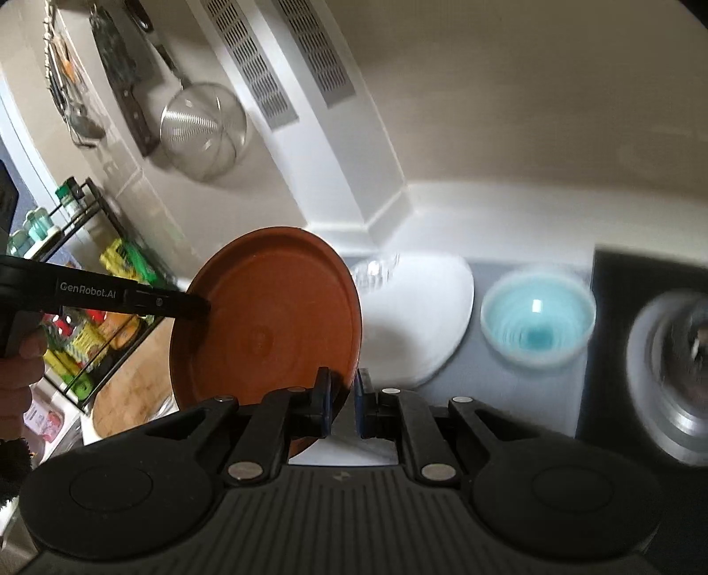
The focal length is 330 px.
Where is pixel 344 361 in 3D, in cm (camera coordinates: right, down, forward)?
(0.0, 3.1, 15.0)

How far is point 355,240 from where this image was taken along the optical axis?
1.939 ft

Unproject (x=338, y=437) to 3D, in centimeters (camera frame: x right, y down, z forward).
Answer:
(-0.6, 15.4, 33.1)

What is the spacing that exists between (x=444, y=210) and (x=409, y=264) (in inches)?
8.10

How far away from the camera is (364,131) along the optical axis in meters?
0.518

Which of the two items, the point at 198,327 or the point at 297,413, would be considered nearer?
the point at 297,413

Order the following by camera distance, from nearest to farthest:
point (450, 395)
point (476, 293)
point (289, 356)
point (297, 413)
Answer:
point (297, 413) < point (289, 356) < point (450, 395) < point (476, 293)

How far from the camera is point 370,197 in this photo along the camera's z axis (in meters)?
0.557

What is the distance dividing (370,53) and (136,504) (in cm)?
61.0

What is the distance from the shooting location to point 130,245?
2.217 ft

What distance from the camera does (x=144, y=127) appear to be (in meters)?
0.367

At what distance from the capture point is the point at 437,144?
0.520 metres

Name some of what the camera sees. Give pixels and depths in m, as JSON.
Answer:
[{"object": "light blue bowl", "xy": [538, 323], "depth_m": 0.326}, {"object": "spice rack", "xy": [72, 230], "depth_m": 0.572}]

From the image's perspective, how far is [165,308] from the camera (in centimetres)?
18.5

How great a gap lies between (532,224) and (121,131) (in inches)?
25.78

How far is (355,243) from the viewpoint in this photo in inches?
23.41

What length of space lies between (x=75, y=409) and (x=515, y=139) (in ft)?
3.587

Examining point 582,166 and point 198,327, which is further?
point 582,166
